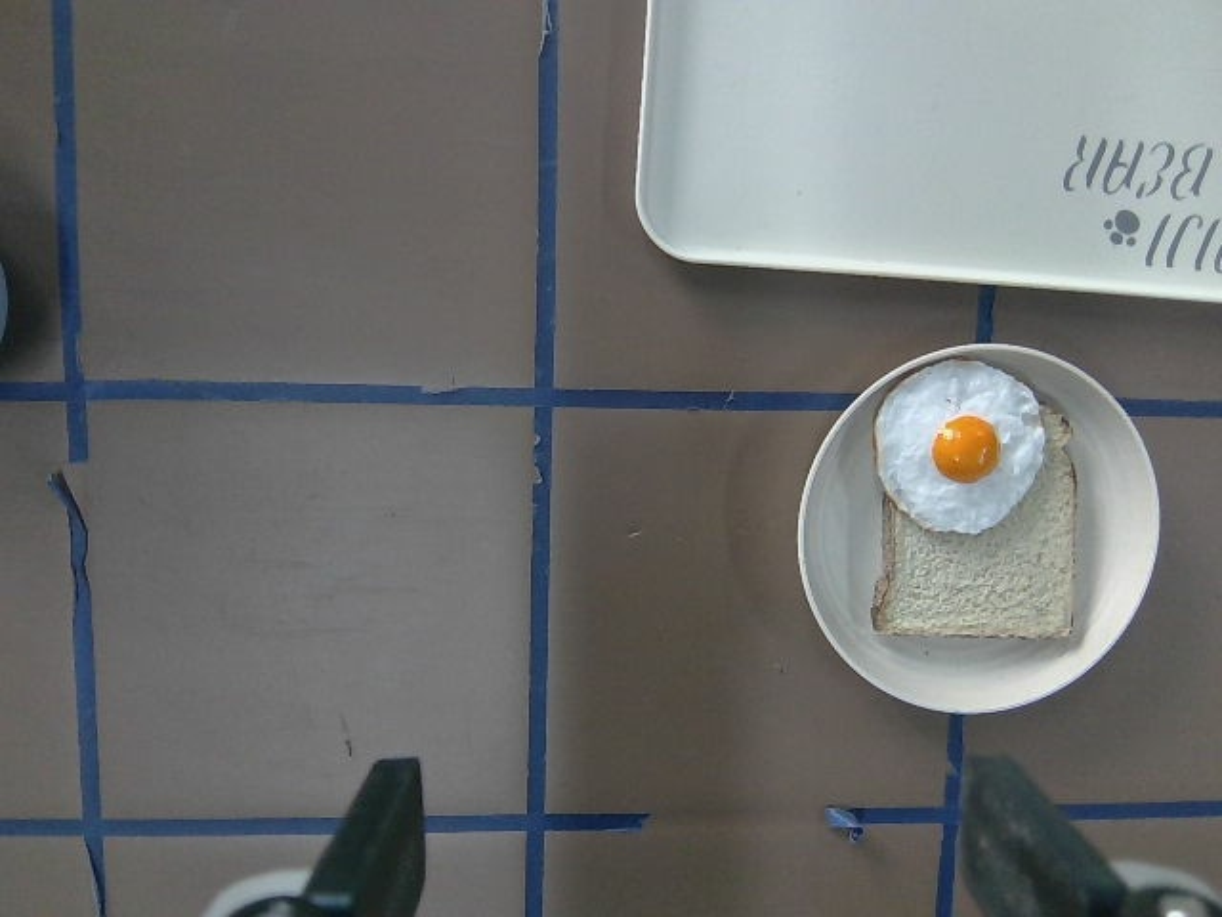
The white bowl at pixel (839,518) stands 2.5cm high.
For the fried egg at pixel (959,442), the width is 9.0cm.
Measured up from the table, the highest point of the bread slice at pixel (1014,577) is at 2.1cm.
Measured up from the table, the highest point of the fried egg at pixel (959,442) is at 3.6cm.
